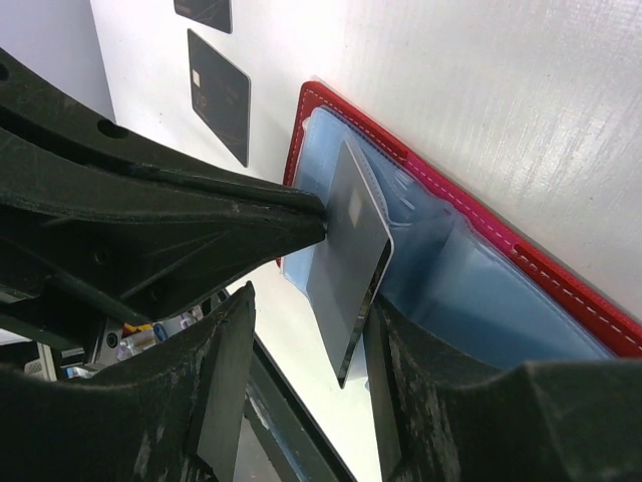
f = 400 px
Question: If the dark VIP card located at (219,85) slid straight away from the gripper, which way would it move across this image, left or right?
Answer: left

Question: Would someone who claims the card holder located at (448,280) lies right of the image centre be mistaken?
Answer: no

